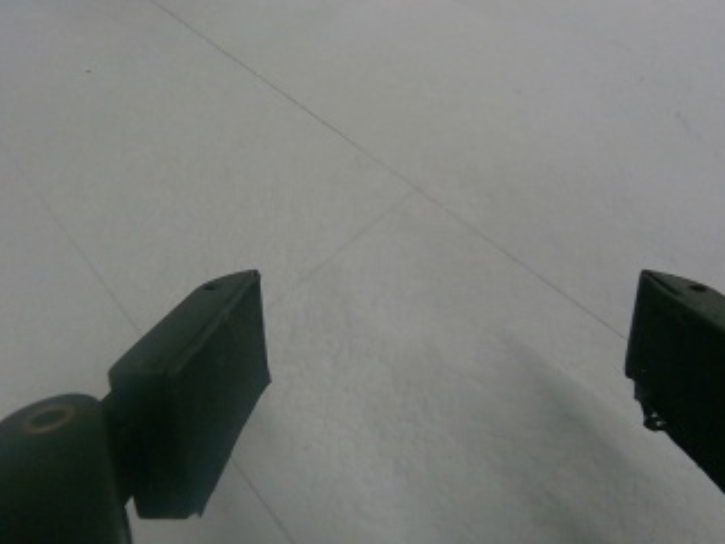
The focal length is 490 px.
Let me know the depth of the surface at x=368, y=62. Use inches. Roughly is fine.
Approx. 8 inches
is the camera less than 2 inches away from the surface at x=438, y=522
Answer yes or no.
No
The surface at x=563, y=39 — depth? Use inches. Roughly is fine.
Approx. 8 inches
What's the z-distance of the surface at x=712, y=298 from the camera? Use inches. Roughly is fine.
Approx. 3 inches
